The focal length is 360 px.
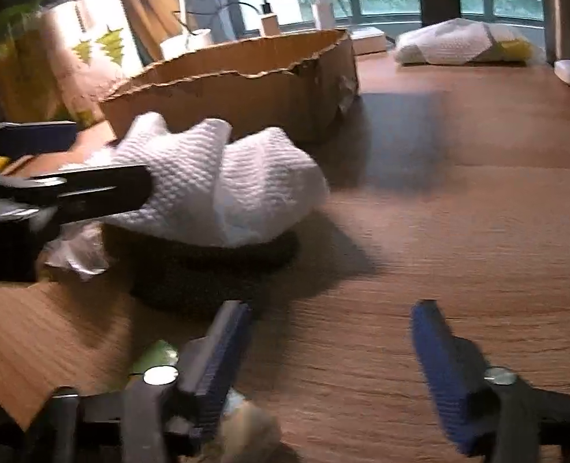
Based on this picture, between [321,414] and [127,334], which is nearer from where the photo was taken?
[321,414]

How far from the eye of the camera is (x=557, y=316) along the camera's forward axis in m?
0.118

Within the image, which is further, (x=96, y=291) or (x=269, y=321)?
(x=96, y=291)

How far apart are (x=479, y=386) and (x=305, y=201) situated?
5.35 inches

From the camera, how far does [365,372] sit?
13.2 cm

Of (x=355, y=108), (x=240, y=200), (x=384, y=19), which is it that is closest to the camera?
(x=240, y=200)

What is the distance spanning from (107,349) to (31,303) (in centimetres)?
10.5

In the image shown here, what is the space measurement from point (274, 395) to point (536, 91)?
1.151 ft

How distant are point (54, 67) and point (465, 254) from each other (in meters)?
0.599

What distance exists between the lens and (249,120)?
0.282 metres

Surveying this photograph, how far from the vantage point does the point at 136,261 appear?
0.655ft

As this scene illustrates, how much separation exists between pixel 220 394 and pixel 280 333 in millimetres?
79

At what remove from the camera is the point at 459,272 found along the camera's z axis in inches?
6.05

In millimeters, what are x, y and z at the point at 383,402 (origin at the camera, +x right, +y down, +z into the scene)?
(35, 66, 120)

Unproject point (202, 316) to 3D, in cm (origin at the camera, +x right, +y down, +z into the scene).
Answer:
(-4.3, 4.4, 17.7)

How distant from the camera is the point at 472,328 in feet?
0.429

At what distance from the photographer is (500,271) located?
0.146 meters

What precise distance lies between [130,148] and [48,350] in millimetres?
137

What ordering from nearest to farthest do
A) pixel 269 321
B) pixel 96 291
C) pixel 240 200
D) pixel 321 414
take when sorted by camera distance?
pixel 321 414, pixel 269 321, pixel 240 200, pixel 96 291

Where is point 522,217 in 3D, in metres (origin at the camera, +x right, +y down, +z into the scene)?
(0.130, -0.006, 0.164)

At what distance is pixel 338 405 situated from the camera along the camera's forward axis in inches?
4.92

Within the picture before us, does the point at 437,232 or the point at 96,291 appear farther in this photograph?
the point at 96,291

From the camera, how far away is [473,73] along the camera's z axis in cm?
32.6
